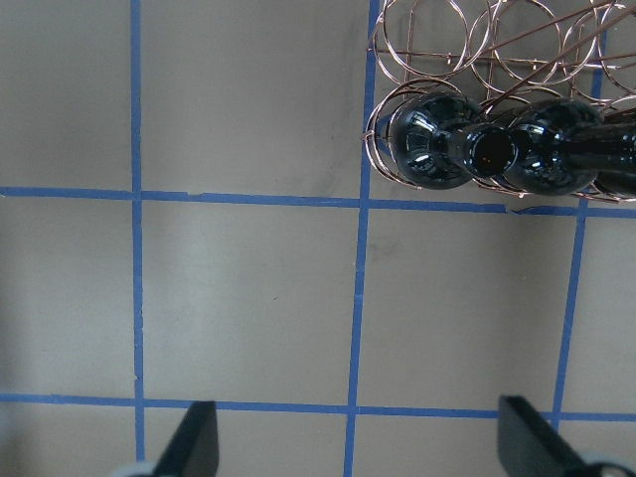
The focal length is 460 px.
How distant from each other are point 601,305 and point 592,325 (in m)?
0.025

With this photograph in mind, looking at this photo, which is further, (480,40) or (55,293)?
(55,293)

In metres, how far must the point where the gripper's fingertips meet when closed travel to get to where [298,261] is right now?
0.354

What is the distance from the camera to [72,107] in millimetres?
485

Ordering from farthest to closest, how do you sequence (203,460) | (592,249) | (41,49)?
(592,249), (41,49), (203,460)

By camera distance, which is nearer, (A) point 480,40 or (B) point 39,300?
(A) point 480,40

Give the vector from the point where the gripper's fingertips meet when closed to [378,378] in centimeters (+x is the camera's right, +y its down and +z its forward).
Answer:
(5.5, 10.3, 37.1)

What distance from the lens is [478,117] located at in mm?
322

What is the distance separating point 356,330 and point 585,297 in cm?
26.0

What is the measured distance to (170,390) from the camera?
533 millimetres

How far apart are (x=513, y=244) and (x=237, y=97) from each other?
13.28 inches

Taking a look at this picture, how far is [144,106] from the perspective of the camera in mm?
485

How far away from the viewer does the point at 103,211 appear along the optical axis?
502 mm

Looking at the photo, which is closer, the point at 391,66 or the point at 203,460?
the point at 203,460

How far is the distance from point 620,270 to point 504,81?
247 millimetres

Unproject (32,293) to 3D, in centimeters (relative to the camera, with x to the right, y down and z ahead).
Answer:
(-32.2, 6.2, 51.6)

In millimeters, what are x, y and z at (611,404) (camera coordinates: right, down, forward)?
(341, 195, 538)

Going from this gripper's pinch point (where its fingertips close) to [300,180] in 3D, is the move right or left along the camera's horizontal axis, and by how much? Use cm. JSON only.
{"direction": "left", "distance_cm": 3.3}

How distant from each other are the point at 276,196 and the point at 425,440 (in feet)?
1.096

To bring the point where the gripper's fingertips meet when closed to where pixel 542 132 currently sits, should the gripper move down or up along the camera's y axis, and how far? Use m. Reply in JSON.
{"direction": "up", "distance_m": 0.133}

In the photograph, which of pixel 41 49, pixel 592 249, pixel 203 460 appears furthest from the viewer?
pixel 592 249

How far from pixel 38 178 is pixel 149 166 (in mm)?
122

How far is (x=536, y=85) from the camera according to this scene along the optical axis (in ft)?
1.567

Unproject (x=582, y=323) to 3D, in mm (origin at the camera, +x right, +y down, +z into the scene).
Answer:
(298, 96, 523)

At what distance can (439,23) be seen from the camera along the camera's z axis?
47.2 cm

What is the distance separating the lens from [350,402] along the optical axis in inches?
21.10

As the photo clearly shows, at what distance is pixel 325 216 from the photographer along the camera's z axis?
0.503 meters
